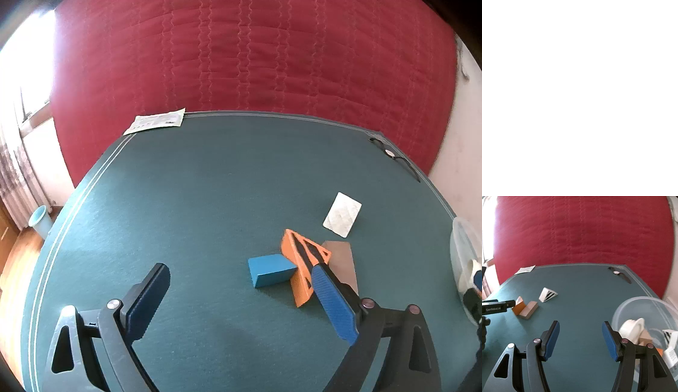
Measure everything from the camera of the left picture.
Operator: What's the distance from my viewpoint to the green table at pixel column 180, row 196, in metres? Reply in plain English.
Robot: Seen from the camera, the green table at pixel column 180, row 196 lies at a depth of 0.206 metres.
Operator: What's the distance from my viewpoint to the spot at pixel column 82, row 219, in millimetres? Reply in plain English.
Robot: The spot at pixel column 82, row 219 has a depth from the camera of 173 millimetres.
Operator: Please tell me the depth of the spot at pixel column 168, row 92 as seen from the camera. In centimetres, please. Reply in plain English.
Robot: From the lens, the spot at pixel column 168, row 92 is about 39.4 centimetres away.
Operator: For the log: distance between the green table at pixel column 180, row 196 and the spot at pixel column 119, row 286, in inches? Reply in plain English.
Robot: In the real scene, the green table at pixel column 180, row 196 and the spot at pixel column 119, row 286 are separated by 4.7 inches, point to point.
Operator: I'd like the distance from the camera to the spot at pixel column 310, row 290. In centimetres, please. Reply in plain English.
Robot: From where the picture was taken, the spot at pixel column 310, row 290 is about 11.2 centimetres away.
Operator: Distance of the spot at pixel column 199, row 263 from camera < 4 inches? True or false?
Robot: false
